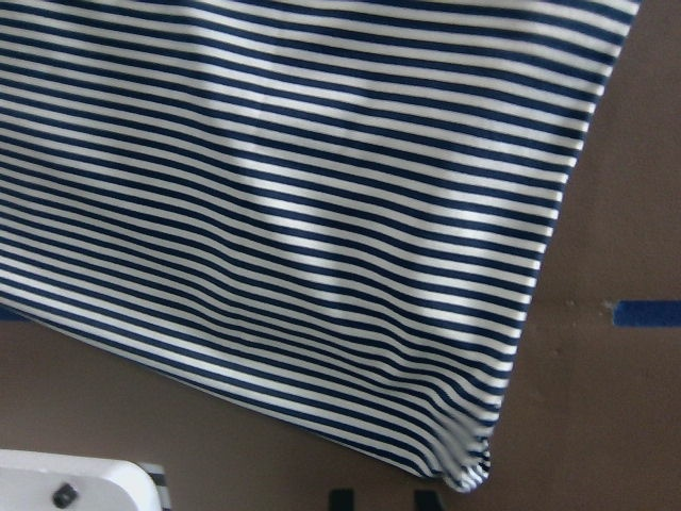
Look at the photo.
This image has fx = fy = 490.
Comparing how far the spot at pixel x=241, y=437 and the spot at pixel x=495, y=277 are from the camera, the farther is the spot at pixel x=241, y=437.
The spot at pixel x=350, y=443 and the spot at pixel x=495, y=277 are 4.0 in apart.
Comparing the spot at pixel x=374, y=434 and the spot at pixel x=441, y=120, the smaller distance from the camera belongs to the spot at pixel x=441, y=120.
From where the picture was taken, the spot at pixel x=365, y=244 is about 8.1 in away.
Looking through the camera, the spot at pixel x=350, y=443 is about 8.9 in away.
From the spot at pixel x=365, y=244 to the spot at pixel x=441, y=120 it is 2.3 in.
